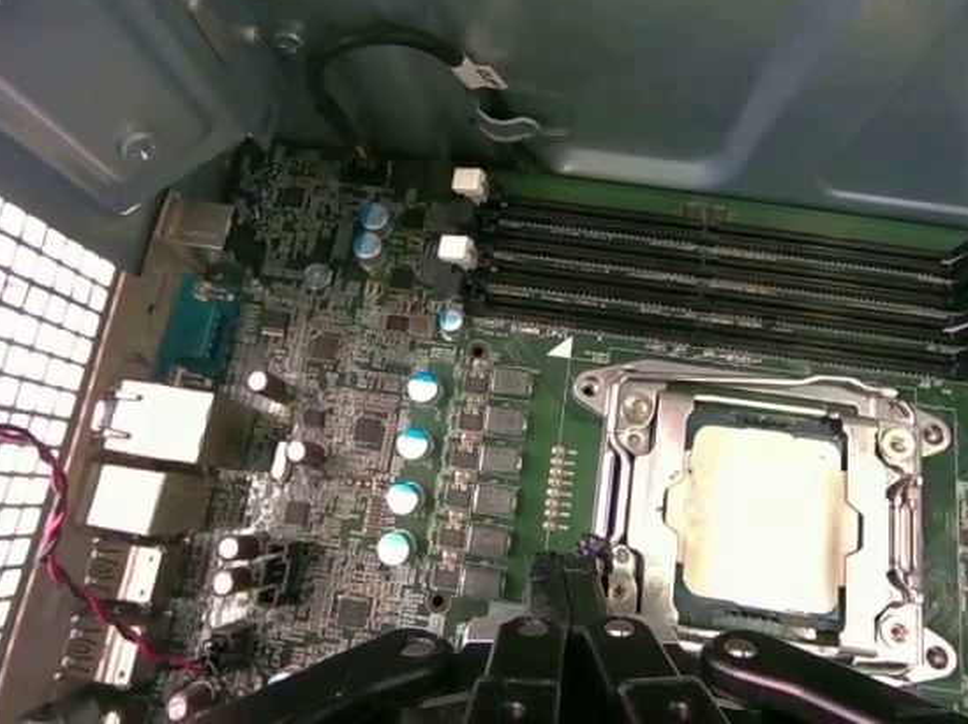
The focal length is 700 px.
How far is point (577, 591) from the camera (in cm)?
13.3
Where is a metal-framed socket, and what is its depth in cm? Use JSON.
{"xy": [637, 409], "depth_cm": 18.9}
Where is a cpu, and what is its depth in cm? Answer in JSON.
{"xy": [760, 515], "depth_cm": 17.8}
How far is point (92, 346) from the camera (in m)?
0.16
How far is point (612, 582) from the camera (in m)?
0.17
